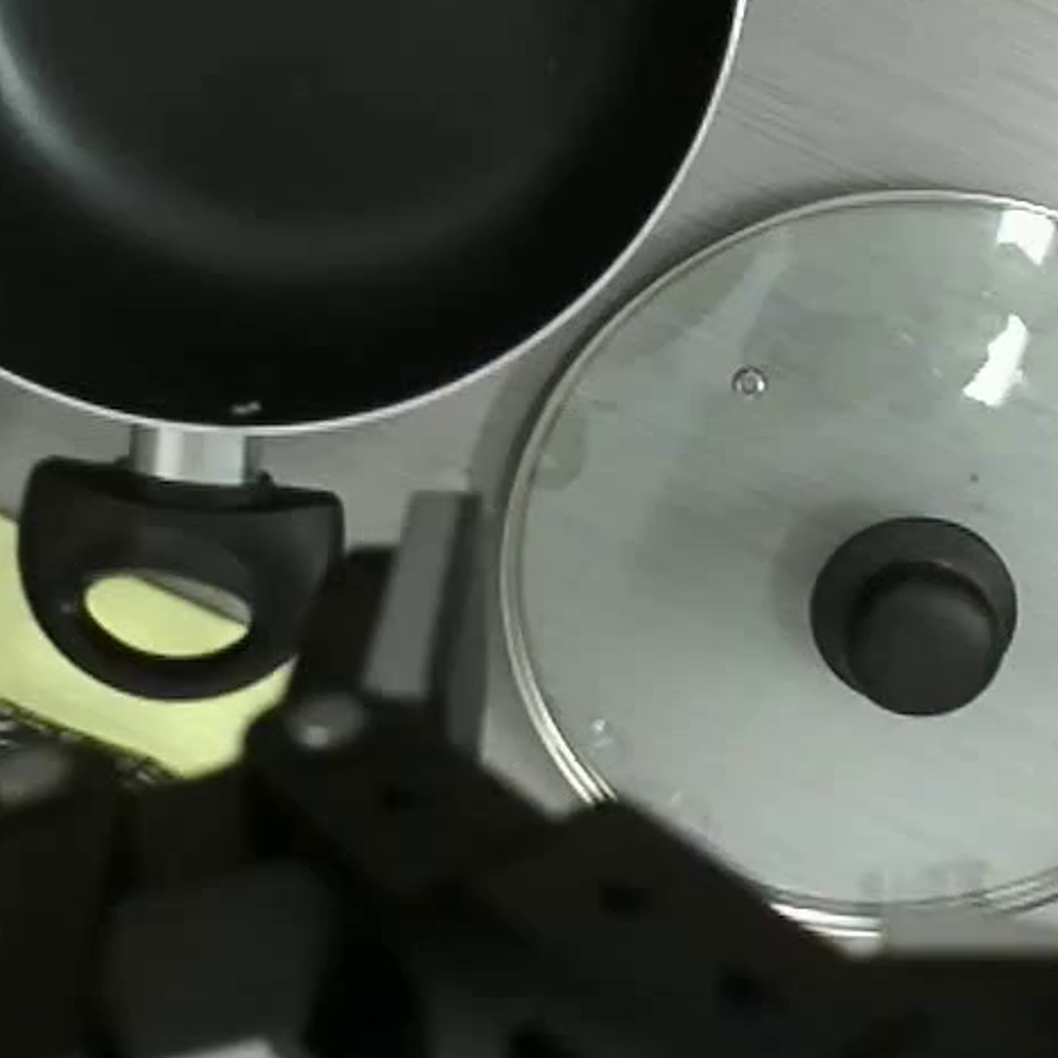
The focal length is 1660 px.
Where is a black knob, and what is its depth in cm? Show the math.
Location: (914, 604)
Edge pixels: (825, 568), (1003, 657)
Span in pixels = √((1003 − 825)² + (657 − 568)²) = 199 px
True span ≈ 5.7 cm
Distance from the camera = focal length × true span / span in pixels = 1660 × 5.7 / 199 = 47.5 cm
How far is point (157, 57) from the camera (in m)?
0.453
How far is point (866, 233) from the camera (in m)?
0.487
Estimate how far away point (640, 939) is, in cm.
8.8
